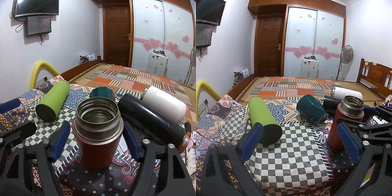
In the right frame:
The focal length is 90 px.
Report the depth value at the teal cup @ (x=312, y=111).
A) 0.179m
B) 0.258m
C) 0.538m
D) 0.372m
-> B
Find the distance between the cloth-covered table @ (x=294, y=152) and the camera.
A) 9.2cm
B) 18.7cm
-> B
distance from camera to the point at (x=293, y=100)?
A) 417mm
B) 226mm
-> A
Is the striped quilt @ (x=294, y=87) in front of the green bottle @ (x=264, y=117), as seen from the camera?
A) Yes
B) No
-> B
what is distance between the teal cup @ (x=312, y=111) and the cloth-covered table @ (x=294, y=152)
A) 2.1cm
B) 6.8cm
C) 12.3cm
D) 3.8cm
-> C
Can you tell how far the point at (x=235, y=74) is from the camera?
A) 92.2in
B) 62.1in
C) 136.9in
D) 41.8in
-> B
